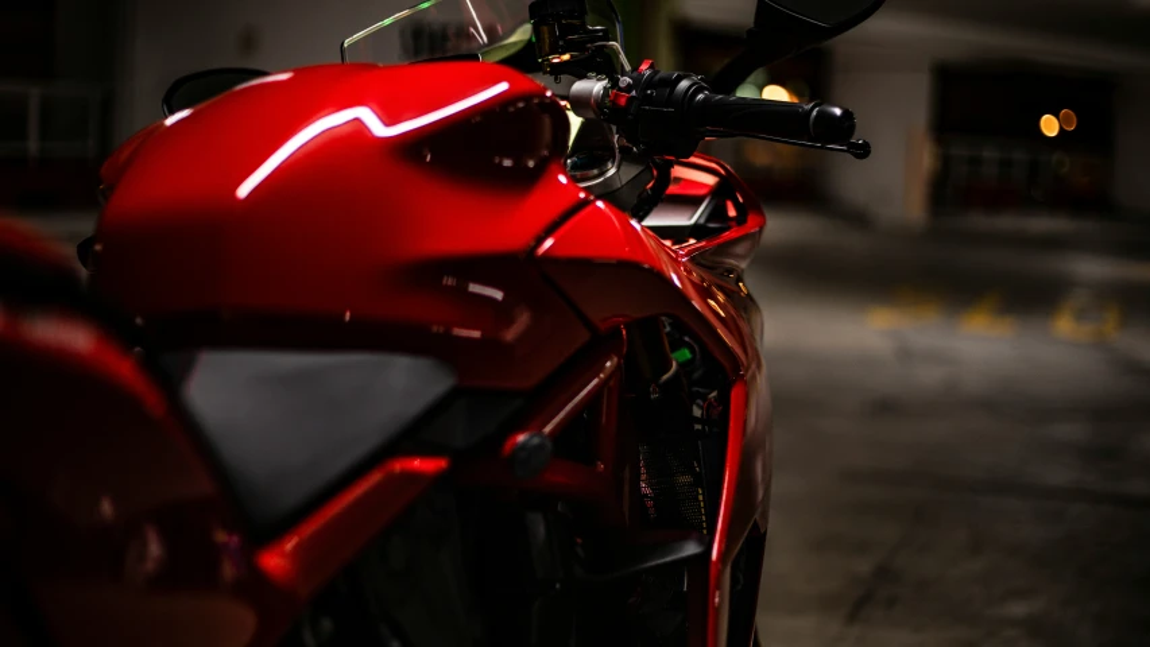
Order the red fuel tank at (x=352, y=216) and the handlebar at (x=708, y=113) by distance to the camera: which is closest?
Pretty sure it's the red fuel tank.
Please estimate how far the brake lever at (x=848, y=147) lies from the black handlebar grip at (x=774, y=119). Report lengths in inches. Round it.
Approximately 4 inches.
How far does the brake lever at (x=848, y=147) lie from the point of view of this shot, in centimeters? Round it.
About 152 centimeters.
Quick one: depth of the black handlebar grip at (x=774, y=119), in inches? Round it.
The depth is 58 inches.
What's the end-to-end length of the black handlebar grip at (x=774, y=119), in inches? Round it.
around 5 inches
